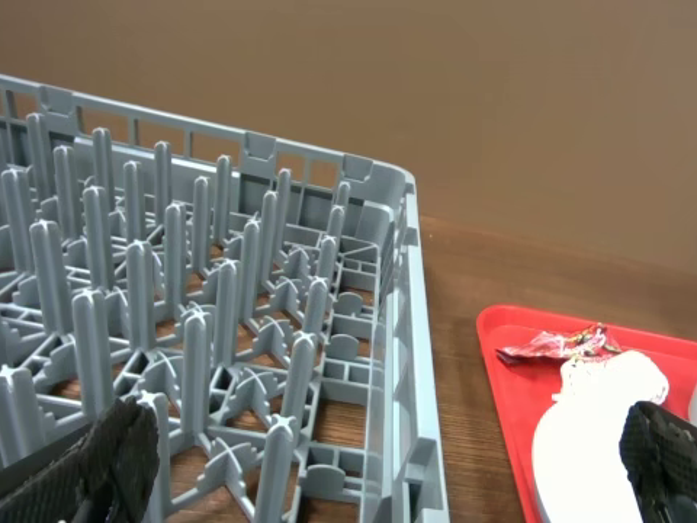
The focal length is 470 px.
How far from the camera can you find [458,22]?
505 millimetres

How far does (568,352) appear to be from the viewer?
1.309ft

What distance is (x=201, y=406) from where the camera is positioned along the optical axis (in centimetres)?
26.2

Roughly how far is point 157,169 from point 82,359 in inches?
8.82

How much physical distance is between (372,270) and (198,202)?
0.559 ft

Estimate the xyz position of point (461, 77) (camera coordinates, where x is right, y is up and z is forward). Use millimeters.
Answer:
(131, 213, 535)

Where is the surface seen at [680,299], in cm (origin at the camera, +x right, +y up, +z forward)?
(41.7, -4.8, 55.4)

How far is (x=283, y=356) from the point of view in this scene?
1.082 ft

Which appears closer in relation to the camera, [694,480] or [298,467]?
[694,480]

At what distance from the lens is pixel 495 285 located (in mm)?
500

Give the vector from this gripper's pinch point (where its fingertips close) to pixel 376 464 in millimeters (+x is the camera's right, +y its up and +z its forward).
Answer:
(7, -69, 143)

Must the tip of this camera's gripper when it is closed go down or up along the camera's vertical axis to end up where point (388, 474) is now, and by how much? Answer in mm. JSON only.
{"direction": "down", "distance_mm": 64}

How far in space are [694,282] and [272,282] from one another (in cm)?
58.0

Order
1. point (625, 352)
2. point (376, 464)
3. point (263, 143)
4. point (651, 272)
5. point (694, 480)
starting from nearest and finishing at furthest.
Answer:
point (694, 480) < point (376, 464) < point (625, 352) < point (263, 143) < point (651, 272)

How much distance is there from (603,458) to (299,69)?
488 millimetres

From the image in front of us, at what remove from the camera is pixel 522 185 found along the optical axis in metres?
0.593

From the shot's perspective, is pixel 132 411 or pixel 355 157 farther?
pixel 355 157

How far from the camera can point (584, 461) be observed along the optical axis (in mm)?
299

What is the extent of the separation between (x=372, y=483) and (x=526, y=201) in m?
0.470

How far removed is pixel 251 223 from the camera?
1.024 ft

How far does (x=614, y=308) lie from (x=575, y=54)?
0.954 ft

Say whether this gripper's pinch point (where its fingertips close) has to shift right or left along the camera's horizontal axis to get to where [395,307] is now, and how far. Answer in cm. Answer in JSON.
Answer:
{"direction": "right", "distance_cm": 2.5}

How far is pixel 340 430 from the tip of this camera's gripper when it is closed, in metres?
0.225

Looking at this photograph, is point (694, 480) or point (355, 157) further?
point (355, 157)

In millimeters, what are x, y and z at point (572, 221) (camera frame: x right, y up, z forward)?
(304, 54, 613)

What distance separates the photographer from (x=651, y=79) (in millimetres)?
513

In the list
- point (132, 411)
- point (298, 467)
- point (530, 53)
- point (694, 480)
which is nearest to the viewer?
point (694, 480)
